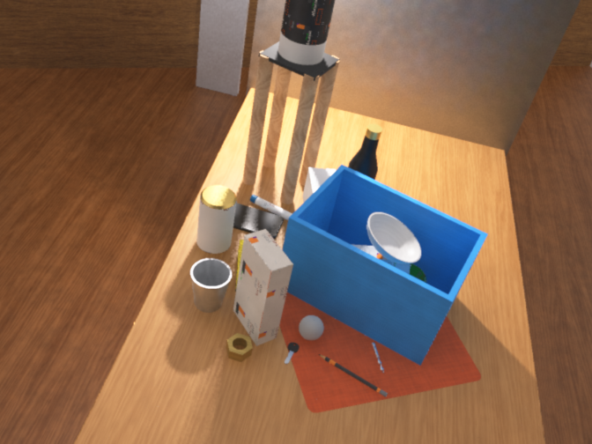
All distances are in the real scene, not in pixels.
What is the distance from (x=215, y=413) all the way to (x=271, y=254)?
0.838 ft

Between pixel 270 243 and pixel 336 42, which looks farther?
pixel 336 42

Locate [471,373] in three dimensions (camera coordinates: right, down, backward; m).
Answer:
(0.308, 0.265, -1.077)

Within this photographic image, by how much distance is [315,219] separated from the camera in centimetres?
116.0

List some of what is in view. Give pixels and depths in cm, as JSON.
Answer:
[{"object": "ball", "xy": [311, 328], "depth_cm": 104.6}, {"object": "nut", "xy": [236, 352], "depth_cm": 100.7}, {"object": "marker", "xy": [270, 207], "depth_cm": 129.9}, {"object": "bowl", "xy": [393, 239], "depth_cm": 113.0}]

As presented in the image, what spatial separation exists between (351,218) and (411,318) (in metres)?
0.278

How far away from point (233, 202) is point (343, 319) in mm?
289

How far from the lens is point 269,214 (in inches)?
50.75

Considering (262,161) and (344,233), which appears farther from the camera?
(262,161)

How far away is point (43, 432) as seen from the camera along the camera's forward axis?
6.035 ft

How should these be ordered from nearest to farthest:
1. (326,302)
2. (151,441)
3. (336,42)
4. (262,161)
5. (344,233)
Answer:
(151,441) → (326,302) → (344,233) → (262,161) → (336,42)

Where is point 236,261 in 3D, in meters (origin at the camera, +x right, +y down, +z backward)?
(-0.113, 0.075, -1.187)

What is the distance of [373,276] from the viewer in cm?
101.7

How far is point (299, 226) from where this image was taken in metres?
1.043

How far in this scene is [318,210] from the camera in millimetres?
1148

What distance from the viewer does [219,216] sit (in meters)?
1.122

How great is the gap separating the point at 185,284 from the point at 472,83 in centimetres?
89.8

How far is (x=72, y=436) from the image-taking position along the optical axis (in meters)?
1.843
